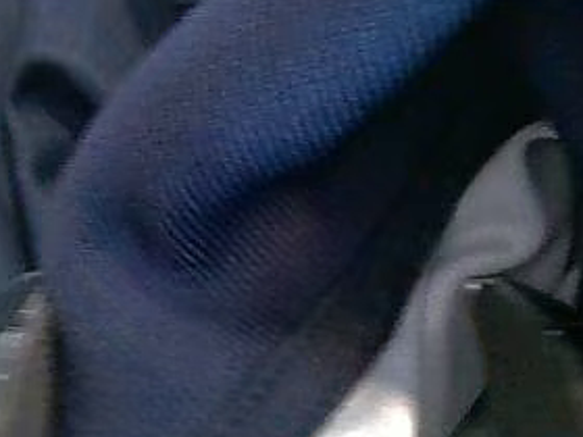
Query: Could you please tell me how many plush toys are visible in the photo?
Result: None are visible.
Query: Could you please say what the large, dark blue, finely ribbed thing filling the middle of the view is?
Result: It appears to be a piece of fabric, possibly part of a garment.
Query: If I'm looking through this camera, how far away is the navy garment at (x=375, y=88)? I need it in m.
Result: Around 0.087 metres
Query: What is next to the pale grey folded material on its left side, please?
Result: Dark blue fabric.
